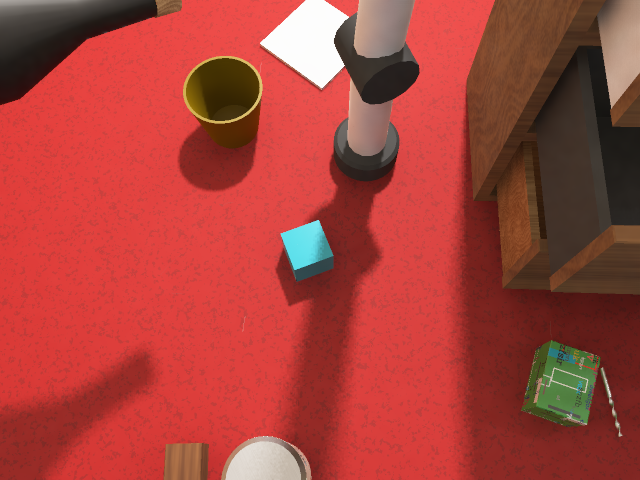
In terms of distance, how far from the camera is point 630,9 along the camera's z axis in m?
0.36

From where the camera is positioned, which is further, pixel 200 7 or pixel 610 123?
pixel 200 7

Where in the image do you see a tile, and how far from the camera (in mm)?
(309, 42), 739 mm

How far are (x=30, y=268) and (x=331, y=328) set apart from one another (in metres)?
0.33

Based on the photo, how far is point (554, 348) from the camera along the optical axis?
56.4cm

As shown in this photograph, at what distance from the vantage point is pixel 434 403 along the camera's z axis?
59.3 cm

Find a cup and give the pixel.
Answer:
(225, 99)

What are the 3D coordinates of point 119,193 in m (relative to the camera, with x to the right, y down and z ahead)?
(-0.226, -0.052, 0.678)

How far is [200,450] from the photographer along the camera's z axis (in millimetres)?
548

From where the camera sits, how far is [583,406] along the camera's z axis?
1.789 feet

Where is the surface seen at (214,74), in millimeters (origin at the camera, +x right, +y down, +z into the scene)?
(-117, -183, 665)

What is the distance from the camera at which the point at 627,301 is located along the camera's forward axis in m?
0.62

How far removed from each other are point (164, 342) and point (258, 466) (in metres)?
0.20

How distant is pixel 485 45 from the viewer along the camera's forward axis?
24.83 inches

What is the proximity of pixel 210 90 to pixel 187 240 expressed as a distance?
0.565ft

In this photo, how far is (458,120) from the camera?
0.70m

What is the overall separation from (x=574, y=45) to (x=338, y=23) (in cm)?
38.9

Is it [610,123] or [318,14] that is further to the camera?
[318,14]
